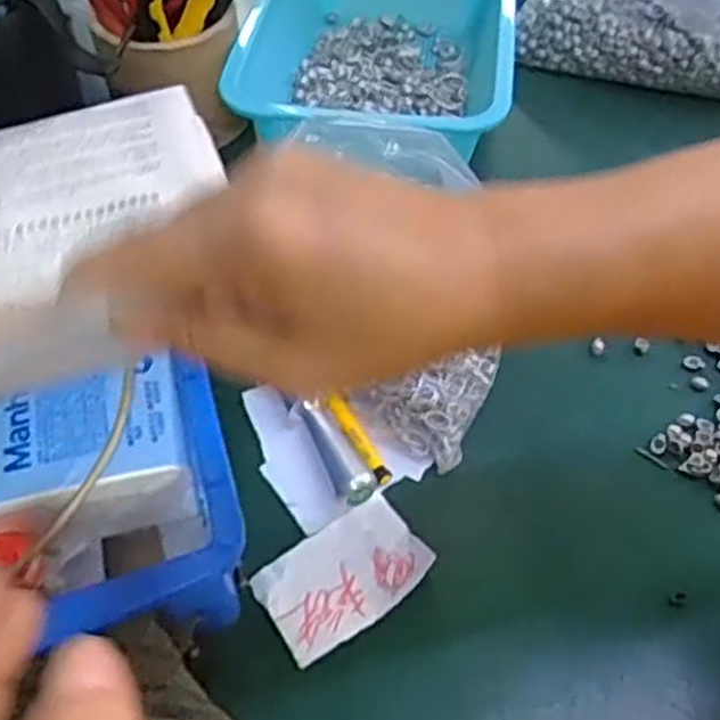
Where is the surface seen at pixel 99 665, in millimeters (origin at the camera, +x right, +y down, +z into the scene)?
(-61, 72, 211)

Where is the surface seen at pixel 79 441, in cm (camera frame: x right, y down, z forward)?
(-11.3, 3.1, 34.9)

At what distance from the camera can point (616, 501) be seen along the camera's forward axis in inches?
16.43

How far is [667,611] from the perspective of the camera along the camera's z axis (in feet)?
1.25

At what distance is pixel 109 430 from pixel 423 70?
1.360ft

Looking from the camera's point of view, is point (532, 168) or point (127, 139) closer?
point (127, 139)

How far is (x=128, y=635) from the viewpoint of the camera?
316mm

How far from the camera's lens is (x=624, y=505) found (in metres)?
0.42

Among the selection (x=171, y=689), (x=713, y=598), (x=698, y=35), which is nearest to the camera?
(x=171, y=689)

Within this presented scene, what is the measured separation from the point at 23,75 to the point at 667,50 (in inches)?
17.48

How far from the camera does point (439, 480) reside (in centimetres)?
42.7

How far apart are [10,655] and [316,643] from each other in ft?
0.55

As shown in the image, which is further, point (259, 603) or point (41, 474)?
point (259, 603)

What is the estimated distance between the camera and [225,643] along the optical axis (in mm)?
386

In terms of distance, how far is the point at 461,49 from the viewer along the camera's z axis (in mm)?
639

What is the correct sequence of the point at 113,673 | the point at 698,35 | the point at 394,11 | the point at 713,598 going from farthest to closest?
the point at 394,11, the point at 698,35, the point at 713,598, the point at 113,673

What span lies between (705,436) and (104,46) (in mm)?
458

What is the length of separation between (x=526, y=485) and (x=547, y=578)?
1.92 inches

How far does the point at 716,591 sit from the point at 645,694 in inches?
2.43

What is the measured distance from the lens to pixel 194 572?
320 mm

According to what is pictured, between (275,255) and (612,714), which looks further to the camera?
(612,714)

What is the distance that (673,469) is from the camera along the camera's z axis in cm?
42.2

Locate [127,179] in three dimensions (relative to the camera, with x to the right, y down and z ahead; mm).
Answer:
(-110, -87, 389)
